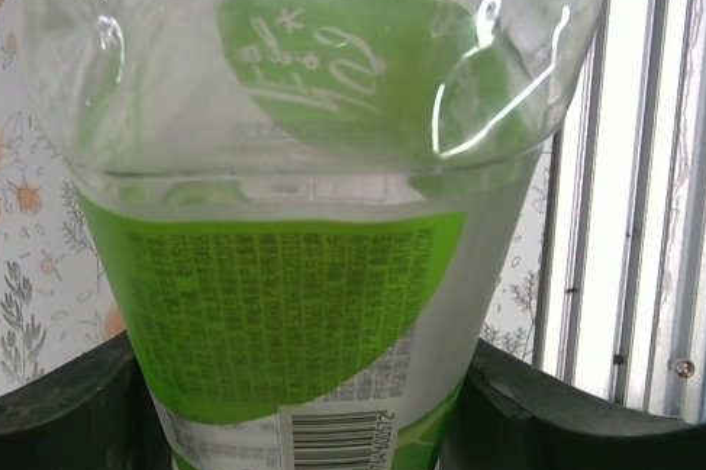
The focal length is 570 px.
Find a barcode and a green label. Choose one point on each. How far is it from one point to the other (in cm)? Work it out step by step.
Barcode: pixel (339, 453), depth ≈ 9.0 cm
Green label: pixel (252, 318), depth ≈ 6.9 cm
Difference across the image ≈ 2.7 cm
Depth difference = 9.0 − 6.9 = 2.1 cm
Straight-line distance = √(difference across the image² + depth difference²) = √(2.7² + 2.1²) = 3.4 cm
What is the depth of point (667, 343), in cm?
32.5
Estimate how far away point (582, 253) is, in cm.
32.9
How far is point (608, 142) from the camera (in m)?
0.32
